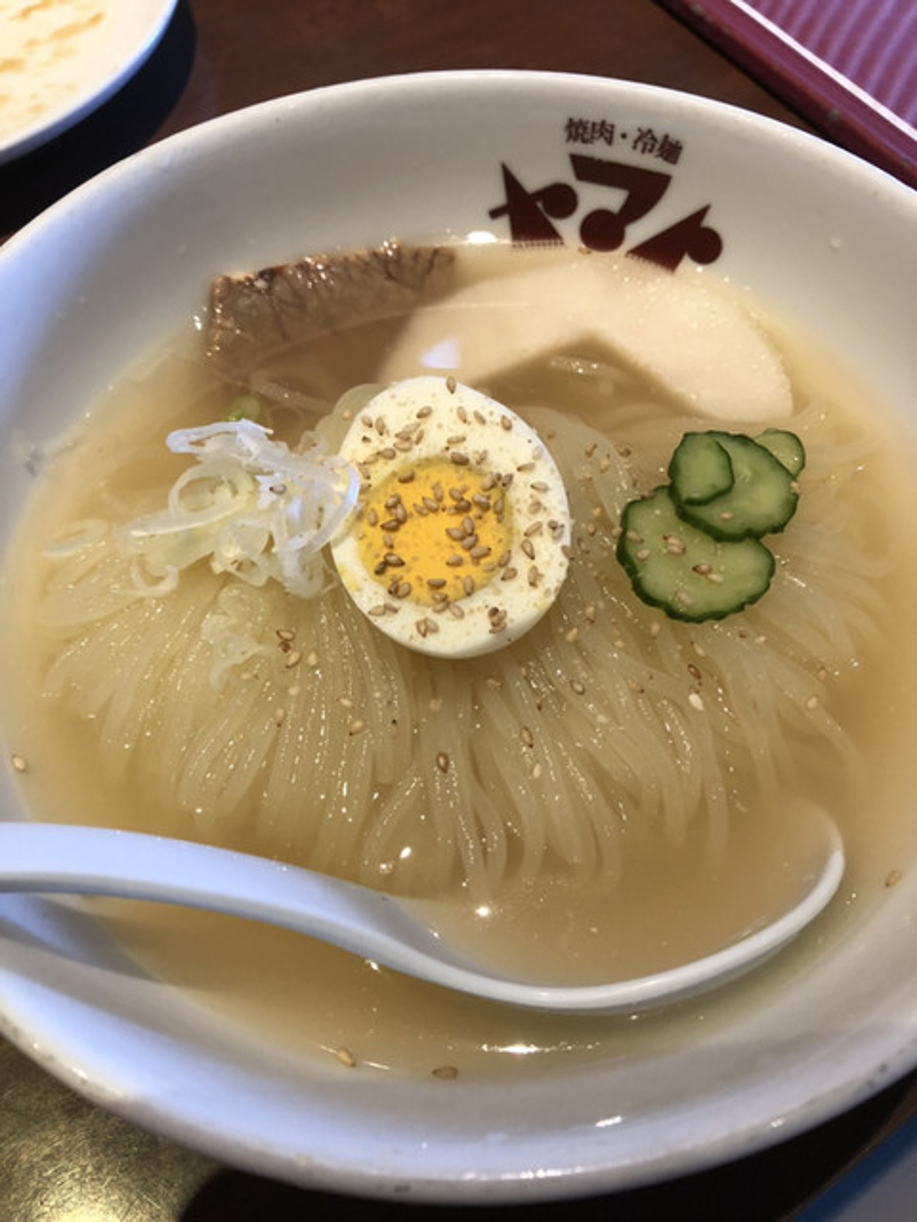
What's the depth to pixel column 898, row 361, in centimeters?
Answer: 28.6 cm.
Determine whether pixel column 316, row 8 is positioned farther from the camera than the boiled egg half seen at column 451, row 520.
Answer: Yes.
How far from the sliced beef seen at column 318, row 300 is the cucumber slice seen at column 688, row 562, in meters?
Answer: 0.119 m.
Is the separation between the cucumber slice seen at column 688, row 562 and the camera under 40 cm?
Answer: Yes.
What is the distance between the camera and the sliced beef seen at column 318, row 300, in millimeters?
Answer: 309 mm.
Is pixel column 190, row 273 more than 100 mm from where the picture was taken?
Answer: Yes.
